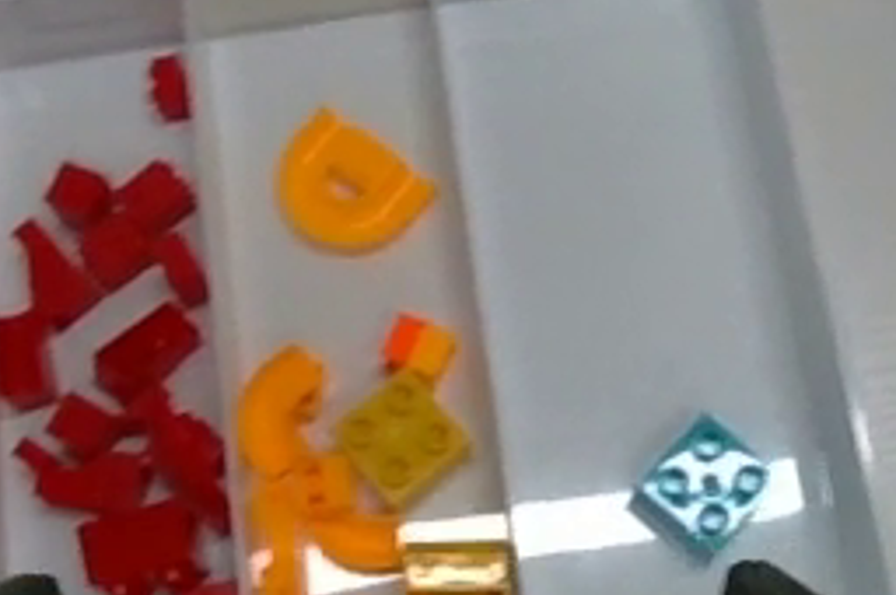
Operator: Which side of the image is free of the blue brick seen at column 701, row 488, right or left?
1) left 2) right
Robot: 1
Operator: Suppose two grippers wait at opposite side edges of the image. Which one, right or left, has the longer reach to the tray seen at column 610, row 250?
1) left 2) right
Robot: 1
